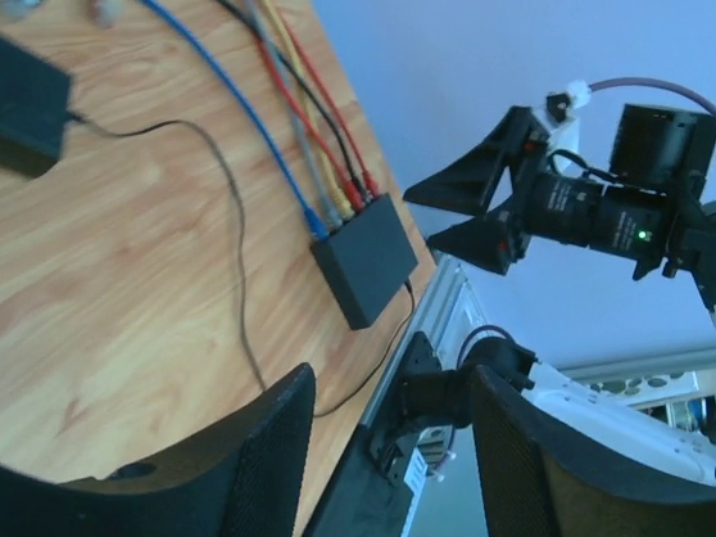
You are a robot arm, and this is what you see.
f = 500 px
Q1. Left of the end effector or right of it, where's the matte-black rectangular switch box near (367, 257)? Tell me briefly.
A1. Left, that's it.

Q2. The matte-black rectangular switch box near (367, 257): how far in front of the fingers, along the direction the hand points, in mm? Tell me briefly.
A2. Approx. 318 mm.

